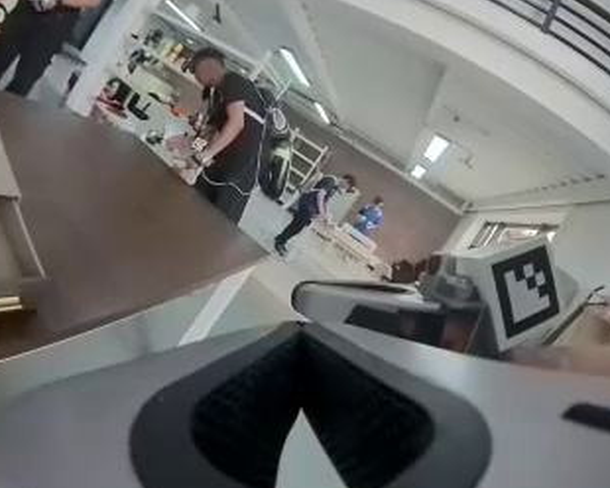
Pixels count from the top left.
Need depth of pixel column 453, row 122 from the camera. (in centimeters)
about 339.1 cm
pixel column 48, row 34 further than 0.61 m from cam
yes
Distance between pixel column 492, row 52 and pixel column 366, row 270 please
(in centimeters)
about 421.0 cm
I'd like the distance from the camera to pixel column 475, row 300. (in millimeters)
about 201 mm
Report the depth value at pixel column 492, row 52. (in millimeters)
about 1611 mm
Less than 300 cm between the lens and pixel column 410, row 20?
yes
